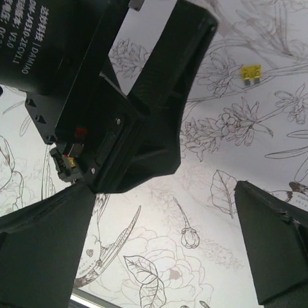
Measured across, the small yellow blade fuse @ [251, 72] comes to 0.019 metres.
The picture puts the small yellow blade fuse @ [251, 72] at a depth of 0.250 metres.
